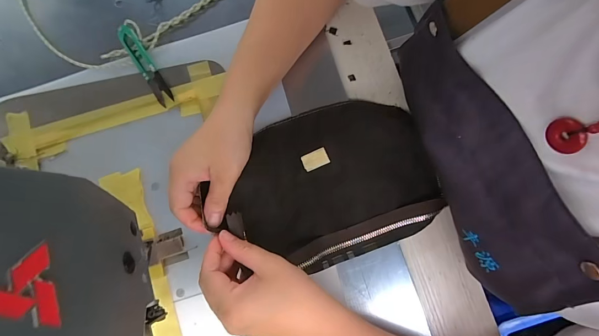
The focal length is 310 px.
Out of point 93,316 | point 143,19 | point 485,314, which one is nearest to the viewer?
point 93,316

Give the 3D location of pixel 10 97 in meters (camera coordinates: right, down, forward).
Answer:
(-0.338, -0.083, 0.362)

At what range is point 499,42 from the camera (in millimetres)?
220

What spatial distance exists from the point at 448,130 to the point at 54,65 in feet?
1.443

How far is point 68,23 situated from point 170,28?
0.419 ft

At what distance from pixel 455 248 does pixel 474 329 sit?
0.269 feet

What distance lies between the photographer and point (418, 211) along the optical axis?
32.5cm

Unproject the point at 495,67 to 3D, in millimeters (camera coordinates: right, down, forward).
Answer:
(144, -74, 228)

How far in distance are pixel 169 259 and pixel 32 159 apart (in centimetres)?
19.4

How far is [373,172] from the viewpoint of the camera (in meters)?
0.341

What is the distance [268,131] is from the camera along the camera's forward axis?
0.339 meters

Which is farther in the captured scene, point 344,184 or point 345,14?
point 345,14

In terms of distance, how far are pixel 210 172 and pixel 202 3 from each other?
22.7 centimetres

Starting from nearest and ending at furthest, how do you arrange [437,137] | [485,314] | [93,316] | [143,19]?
[93,316]
[437,137]
[485,314]
[143,19]

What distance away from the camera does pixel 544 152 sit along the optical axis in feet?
0.715

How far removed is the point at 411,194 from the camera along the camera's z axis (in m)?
0.336

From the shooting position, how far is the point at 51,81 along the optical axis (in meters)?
0.363

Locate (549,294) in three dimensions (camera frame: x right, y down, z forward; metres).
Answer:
(0.179, 0.091, 0.221)

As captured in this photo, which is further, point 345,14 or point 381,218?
point 345,14

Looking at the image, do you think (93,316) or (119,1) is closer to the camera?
(93,316)

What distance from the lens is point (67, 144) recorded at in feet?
1.151

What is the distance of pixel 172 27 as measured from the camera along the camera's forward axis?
37.1 cm

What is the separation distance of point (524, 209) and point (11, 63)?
550mm
